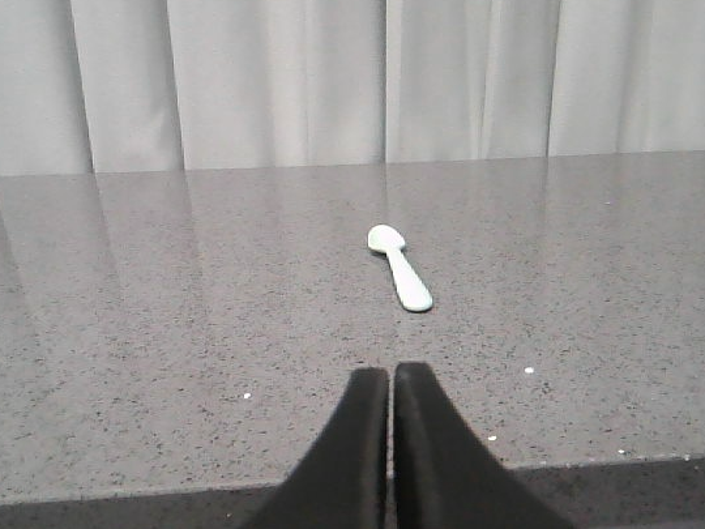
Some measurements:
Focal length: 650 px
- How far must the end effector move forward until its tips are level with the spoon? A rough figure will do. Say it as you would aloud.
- four hundred twenty-nine millimetres
